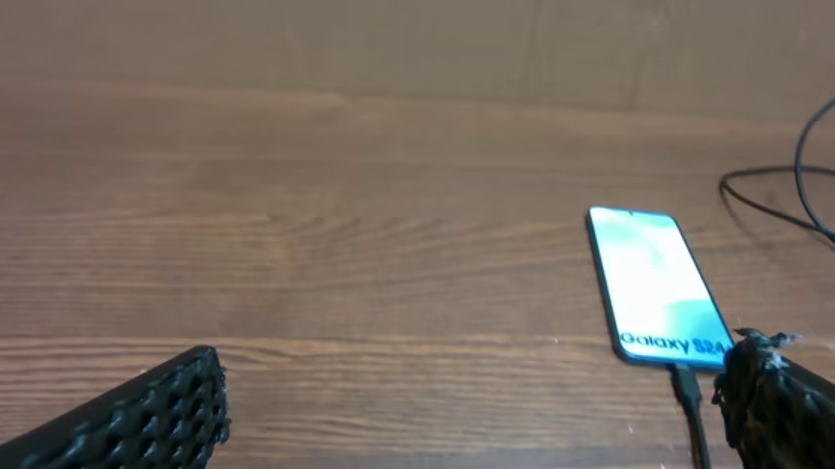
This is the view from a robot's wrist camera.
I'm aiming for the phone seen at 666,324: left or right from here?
Right

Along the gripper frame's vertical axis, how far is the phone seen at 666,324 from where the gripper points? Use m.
Down: 0.136 m

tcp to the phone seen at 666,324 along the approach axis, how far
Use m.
Around 0.174 m

